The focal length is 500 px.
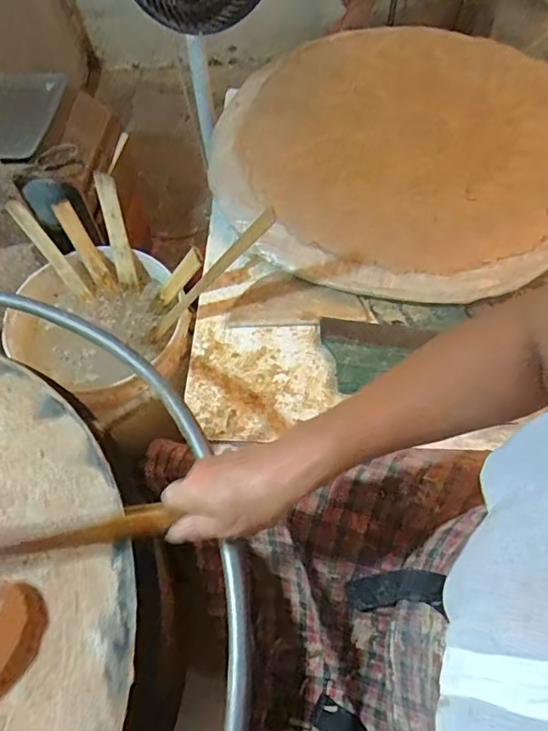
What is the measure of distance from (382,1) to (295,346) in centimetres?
190.5

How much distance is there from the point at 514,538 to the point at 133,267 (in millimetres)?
744

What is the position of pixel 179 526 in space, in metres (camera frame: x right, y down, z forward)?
(-0.077, 0.132, 0.401)

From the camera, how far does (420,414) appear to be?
37.5 centimetres

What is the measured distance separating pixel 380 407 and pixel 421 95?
0.81 metres

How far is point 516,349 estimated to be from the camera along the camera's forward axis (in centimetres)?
35.3

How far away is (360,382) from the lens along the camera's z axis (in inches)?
28.26

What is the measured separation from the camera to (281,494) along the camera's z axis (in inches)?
14.58

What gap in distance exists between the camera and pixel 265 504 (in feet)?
1.22

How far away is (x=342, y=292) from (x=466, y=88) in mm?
471

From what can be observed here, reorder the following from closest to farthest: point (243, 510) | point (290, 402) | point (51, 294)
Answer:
point (243, 510) → point (290, 402) → point (51, 294)

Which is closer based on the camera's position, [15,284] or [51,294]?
[51,294]

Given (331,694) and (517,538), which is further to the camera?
(331,694)

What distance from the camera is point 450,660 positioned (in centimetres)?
28.9

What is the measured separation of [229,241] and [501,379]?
0.61 m

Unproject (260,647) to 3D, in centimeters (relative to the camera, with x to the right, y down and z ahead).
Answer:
(-1.6, 32.6, 56.7)

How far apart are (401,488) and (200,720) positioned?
0.70 meters

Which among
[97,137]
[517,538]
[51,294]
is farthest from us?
[97,137]

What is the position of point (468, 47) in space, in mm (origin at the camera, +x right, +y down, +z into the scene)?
(365, -596, 978)

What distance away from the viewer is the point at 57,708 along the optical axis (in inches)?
14.90

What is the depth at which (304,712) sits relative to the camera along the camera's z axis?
1.775 feet

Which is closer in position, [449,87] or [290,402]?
[290,402]

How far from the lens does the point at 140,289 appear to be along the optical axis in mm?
874
